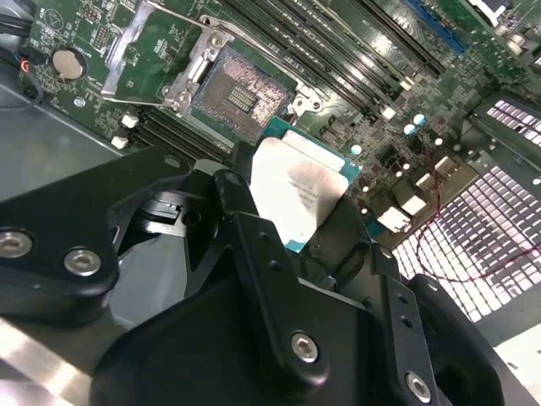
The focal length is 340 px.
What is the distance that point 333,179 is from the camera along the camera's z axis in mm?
142

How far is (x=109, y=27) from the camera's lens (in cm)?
22.5

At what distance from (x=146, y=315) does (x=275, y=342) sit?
142 millimetres

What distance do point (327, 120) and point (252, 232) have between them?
0.19 meters

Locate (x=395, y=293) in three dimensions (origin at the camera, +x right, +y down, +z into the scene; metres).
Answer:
(0.035, 0.026, 0.093)

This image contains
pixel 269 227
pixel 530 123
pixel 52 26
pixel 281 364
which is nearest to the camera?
pixel 281 364

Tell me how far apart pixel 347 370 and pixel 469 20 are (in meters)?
0.17

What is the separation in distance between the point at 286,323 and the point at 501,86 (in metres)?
0.25

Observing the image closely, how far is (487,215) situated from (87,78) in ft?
0.96

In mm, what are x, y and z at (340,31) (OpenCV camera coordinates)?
(47, -112, 220)

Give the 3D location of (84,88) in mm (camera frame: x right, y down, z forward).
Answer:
(-138, -84, 247)

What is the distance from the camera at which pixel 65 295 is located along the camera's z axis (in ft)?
0.18

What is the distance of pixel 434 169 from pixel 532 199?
72 mm

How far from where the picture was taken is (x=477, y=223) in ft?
0.71

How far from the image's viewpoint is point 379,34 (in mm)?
221

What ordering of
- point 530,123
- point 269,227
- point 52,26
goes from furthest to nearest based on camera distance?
point 52,26 > point 530,123 > point 269,227

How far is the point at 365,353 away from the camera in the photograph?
0.253ft

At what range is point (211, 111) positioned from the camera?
251 mm

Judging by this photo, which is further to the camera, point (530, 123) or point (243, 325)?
point (530, 123)

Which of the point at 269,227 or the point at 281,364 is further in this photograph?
the point at 269,227

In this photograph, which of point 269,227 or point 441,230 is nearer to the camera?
point 269,227

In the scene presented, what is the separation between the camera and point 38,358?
53 mm

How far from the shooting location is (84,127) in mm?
264
